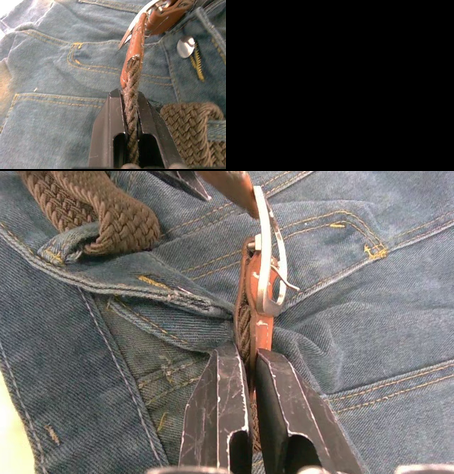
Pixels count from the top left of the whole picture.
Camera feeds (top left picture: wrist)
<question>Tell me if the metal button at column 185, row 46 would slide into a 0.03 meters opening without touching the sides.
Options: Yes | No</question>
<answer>Yes</answer>
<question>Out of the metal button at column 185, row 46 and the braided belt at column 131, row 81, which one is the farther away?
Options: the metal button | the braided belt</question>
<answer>the metal button</answer>
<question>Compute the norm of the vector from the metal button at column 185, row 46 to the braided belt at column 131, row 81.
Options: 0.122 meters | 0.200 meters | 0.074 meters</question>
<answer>0.074 meters</answer>
